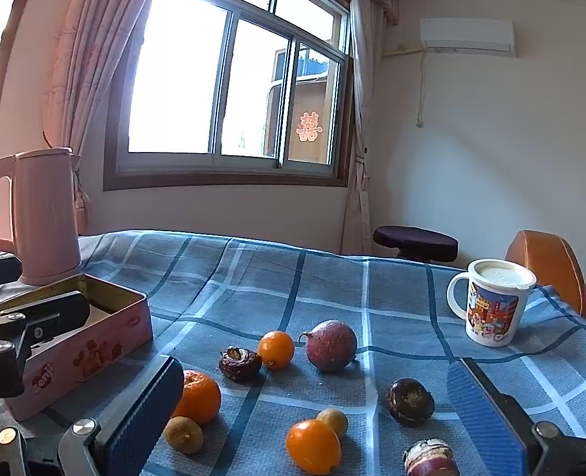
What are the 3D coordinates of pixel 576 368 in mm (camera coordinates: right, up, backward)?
(313, -137, -225)

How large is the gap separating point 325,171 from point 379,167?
0.565 metres

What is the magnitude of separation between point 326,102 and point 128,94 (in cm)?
159.4

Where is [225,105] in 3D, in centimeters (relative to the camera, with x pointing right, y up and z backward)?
(-36.7, 71.3, -158.7)

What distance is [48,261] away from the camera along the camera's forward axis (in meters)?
0.431

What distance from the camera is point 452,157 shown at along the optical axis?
2.225m

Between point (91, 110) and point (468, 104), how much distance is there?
244.2 cm

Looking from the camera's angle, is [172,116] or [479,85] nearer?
[172,116]

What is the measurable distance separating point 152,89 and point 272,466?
60.57 inches

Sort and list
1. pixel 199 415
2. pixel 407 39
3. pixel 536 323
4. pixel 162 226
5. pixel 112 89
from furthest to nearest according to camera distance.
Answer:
pixel 407 39 > pixel 162 226 > pixel 112 89 > pixel 536 323 > pixel 199 415

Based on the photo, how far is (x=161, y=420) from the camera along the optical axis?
8.1cm

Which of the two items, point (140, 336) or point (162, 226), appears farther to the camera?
point (162, 226)

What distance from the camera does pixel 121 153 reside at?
1.192 m

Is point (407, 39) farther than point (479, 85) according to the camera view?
Yes

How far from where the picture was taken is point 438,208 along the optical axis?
7.719ft

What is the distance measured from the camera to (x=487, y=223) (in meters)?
2.102

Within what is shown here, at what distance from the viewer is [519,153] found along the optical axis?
187.5 centimetres

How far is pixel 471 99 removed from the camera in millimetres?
2046

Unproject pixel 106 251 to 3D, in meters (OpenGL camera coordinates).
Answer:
(-0.358, -0.018, -0.539)

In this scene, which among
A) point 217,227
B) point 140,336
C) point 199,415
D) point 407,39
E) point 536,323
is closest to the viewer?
point 199,415

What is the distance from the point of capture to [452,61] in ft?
6.824

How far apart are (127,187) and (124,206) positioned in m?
0.082

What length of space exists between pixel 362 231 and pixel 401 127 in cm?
94.9
